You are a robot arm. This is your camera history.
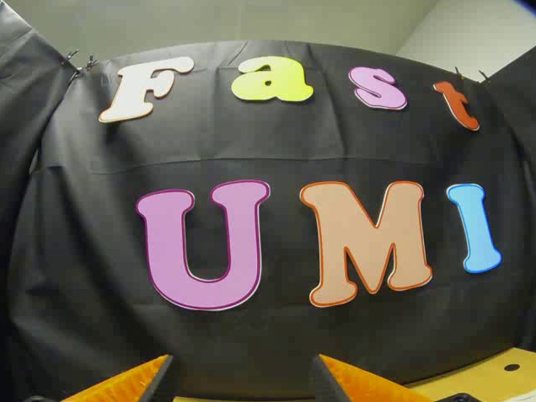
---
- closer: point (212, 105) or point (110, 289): point (110, 289)
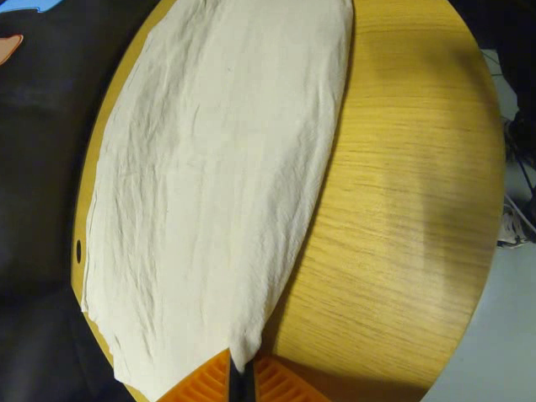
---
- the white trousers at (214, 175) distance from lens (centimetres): 15.9
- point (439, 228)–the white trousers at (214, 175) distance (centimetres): 12.4
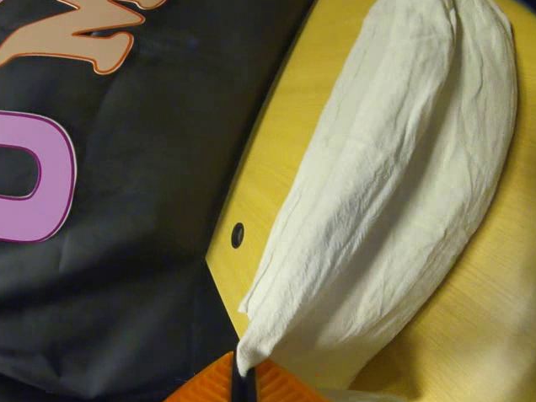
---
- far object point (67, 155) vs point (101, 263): point (101, 263)
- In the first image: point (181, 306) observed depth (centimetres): 53.8
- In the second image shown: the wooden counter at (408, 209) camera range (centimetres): 9.0
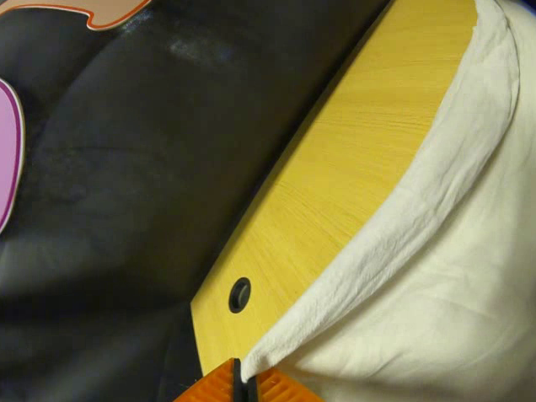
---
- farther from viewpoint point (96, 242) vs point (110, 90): point (96, 242)
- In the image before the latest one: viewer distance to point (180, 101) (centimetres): 53.5
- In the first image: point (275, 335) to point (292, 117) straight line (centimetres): 62.1
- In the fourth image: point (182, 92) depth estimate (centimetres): 37.2
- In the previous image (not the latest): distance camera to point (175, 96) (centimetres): 52.5
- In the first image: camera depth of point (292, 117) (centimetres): 69.9
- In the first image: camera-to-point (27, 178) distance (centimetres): 60.6
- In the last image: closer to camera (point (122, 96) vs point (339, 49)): point (122, 96)
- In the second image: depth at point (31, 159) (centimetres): 44.2
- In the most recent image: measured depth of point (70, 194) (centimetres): 32.9
